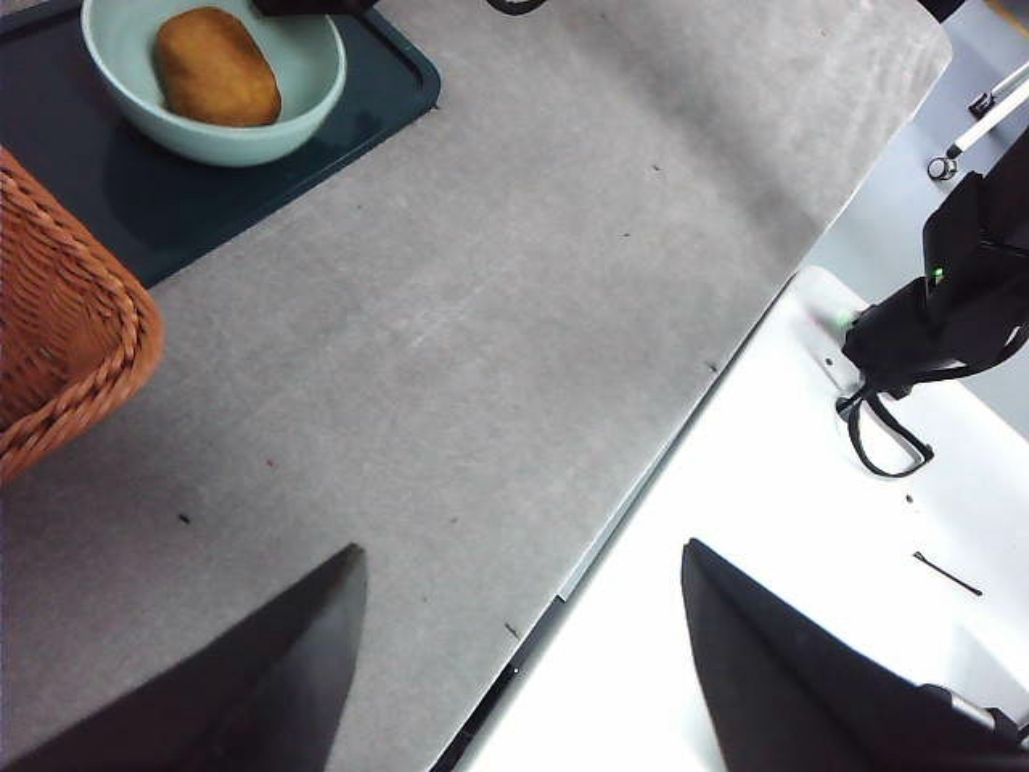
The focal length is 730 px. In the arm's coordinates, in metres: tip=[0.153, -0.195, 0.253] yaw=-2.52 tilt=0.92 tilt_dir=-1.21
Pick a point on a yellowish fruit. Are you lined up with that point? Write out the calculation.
Yellowish fruit: at (216, 66)
Spot straight below the gripper: (355, 713)
Gap right in the image ≈ -0.109 m
Gap up in the image ≈ 0.289 m
Image right, in the arm's axes = (cos(yaw), sin(yaw)) = (cos(-2.52), sin(-2.52)) = (-0.813, -0.582)
Image up, in the arm's axes = (-sin(yaw), cos(yaw)) = (0.582, -0.813)
Move = gap right · image right + gap up · image up = -0.109 · (-0.813, -0.582) + 0.289 · (0.582, -0.813) = (0.257, -0.172) m
Target = tip + move = (0.153, -0.195) + (0.257, -0.172) = (0.410, -0.367) m
Length of the move = √(0.257² + (-0.172)²) = 0.309 m
Lined up (within 0.02 m)? 0.309 ≥ 0.02, so no
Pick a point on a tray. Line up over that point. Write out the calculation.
Tray: at (208, 185)
Spot straight below the gripper: (355, 713)
Gap right in the image ≈ -0.108 m
Gap up in the image ≈ 0.254 m
Image right, in the arm's axes = (cos(yaw), sin(yaw)) = (cos(-2.52), sin(-2.52)) = (-0.813, -0.582)
Image up, in the arm's axes = (-sin(yaw), cos(yaw)) = (0.582, -0.813)
Move = gap right · image right + gap up · image up = -0.108 · (-0.813, -0.582) + 0.254 · (0.582, -0.813) = (0.236, -0.144) m
Target = tip + move = (0.153, -0.195) + (0.236, -0.144) = (0.389, -0.339) m
Length of the move = √(0.236² + (-0.144)²) = 0.276 m
Lined up before moving (within 0.02 m)? 0.276 ≥ 0.02, so no
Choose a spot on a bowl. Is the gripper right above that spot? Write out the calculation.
Bowl: at (307, 121)
Spot straight below the gripper: (355, 713)
Gap right in the image ≈ -0.061 m
Gap up in the image ≈ 0.263 m
Image right, in the arm's axes = (cos(yaw), sin(yaw)) = (cos(-2.52), sin(-2.52)) = (-0.813, -0.582)
Image up, in the arm's axes = (-sin(yaw), cos(yaw)) = (0.582, -0.813)
Move = gap right · image right + gap up · image up = -0.061 · (-0.813, -0.582) + 0.263 · (0.582, -0.813) = (0.203, -0.178) m
Target = tip + move = (0.153, -0.195) + (0.203, -0.178) = (0.356, -0.373) m
Length of the move = √(0.203² + (-0.178)²) = 0.270 m
Lined up (within 0.02 m)? 0.270 ≥ 0.02, so no
